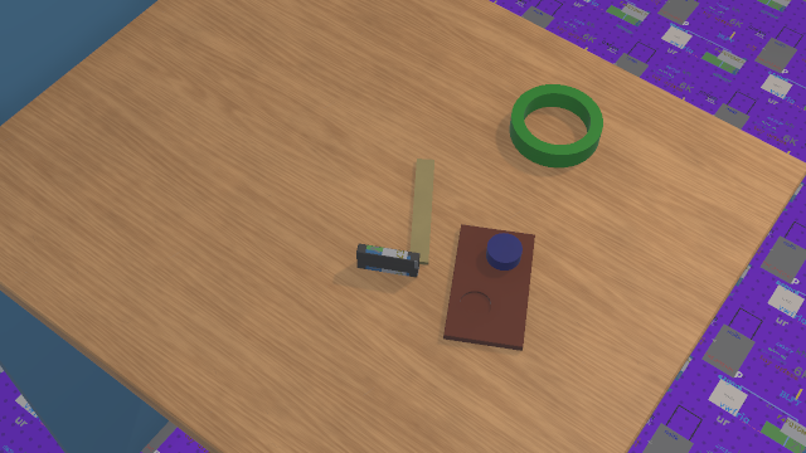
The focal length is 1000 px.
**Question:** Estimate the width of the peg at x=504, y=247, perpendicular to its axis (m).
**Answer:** 0.037 m.

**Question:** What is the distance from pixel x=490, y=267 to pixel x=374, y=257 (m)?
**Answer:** 0.122 m.

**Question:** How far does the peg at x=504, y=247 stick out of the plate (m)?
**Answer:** 0.016 m.

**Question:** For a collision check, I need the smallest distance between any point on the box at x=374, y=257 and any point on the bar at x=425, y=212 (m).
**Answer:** 0.005 m.

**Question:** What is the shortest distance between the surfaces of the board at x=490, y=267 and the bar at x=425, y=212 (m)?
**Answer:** 0.028 m.

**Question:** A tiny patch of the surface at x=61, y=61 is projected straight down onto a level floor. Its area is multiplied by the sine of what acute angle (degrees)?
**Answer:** 0°.

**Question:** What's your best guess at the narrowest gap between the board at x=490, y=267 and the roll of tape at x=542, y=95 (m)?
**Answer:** 0.099 m.

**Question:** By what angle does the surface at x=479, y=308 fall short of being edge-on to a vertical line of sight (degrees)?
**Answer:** 89°.

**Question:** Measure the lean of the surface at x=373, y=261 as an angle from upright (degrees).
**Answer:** 1°.

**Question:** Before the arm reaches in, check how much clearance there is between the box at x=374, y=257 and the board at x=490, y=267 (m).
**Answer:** 0.036 m.

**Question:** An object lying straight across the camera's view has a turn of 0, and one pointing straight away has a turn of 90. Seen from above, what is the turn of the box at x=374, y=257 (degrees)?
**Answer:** 10°.

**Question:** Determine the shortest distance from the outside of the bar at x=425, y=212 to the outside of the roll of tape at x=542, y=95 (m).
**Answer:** 0.094 m.

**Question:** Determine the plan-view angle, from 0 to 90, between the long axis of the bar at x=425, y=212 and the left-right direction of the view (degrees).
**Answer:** 86°.

